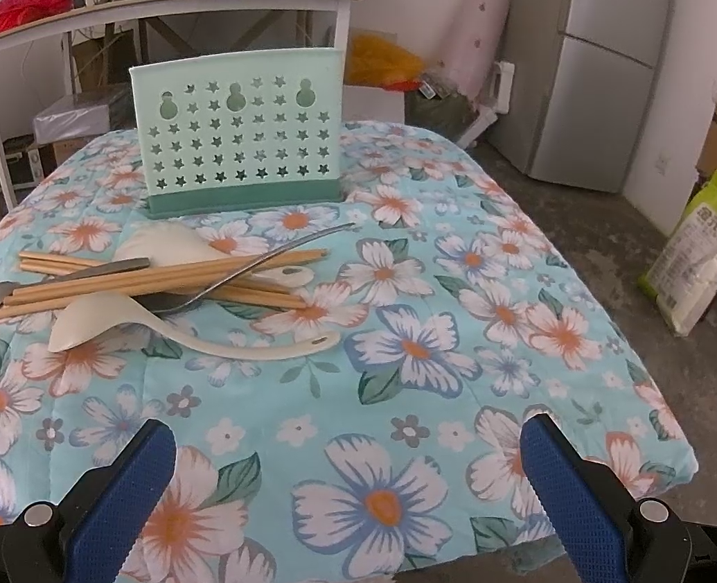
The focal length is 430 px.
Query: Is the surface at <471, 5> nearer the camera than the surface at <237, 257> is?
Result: Nope
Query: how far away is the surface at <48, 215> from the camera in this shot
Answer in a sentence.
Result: The image puts the surface at <48, 215> at a depth of 0.32 meters.
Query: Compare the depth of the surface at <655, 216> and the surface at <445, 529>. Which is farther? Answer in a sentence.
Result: Of the surface at <655, 216> and the surface at <445, 529>, the camera is farther from the surface at <655, 216>.
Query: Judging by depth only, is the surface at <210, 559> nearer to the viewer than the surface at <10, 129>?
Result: Yep
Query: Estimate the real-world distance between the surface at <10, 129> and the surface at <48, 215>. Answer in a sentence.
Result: The surface at <10, 129> and the surface at <48, 215> are 1.91 meters apart.
